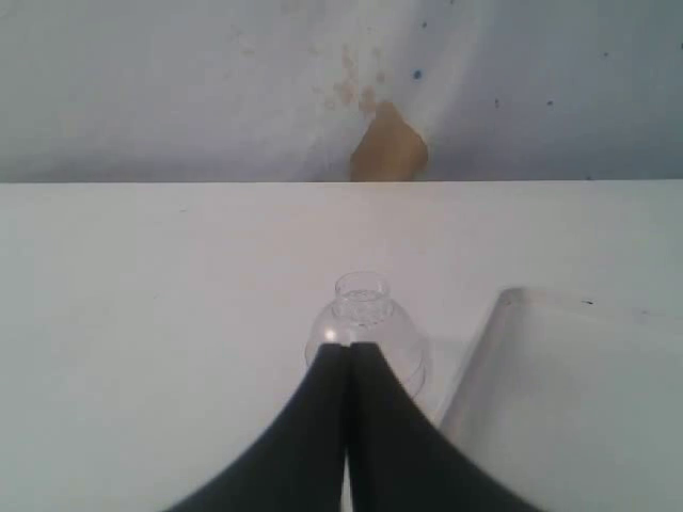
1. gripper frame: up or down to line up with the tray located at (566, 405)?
Shift down.
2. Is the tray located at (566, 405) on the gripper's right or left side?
It's right for the tray located at (566, 405).
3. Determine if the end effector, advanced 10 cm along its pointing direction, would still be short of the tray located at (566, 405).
yes
